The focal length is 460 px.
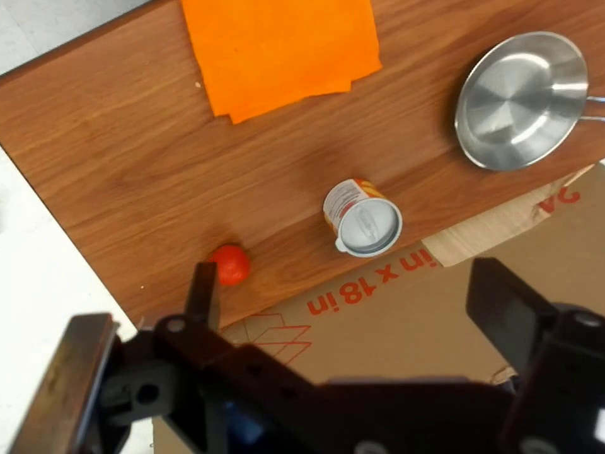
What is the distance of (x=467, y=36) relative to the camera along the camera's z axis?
1.524 ft

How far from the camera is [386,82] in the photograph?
466 mm

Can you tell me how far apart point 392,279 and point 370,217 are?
0.123 m

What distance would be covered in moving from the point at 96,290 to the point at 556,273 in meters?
1.138

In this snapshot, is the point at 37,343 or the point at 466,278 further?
the point at 37,343

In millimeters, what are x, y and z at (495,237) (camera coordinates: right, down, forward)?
(228, 12, 571)

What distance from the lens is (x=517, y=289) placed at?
13.9 centimetres

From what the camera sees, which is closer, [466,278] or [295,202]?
[295,202]

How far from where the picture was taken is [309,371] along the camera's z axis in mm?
500

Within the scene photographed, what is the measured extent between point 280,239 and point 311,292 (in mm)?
92

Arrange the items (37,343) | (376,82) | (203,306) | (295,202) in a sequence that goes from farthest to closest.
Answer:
(37,343) → (295,202) → (376,82) → (203,306)

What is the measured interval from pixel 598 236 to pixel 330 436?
22.24 inches

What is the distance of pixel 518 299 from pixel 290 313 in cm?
43.5

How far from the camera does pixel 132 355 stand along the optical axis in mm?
108

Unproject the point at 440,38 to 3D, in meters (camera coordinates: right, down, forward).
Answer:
(0.132, -0.182, 0.459)

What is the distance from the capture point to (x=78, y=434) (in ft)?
0.253

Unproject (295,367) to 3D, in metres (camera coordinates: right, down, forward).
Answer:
(-0.009, 0.154, 0.508)

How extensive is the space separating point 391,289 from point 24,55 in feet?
3.068

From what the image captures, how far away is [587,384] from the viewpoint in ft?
0.297

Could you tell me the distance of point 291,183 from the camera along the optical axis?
488 mm

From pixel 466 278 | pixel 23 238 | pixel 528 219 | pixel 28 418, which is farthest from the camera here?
pixel 23 238

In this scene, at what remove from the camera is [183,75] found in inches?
16.35

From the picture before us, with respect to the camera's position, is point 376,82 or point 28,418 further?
point 376,82
